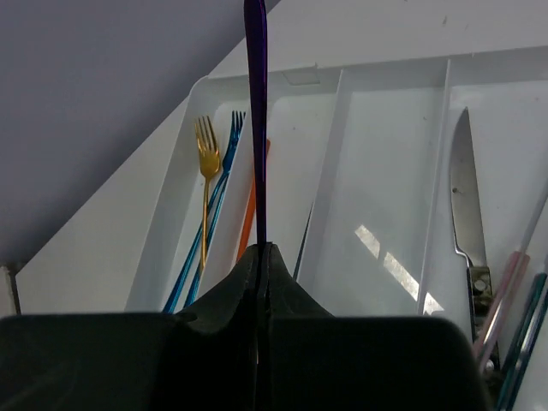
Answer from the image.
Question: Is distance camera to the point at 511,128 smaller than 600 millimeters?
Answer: Yep

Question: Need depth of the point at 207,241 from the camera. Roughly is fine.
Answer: 317 millimeters

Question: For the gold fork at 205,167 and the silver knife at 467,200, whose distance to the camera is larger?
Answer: The gold fork

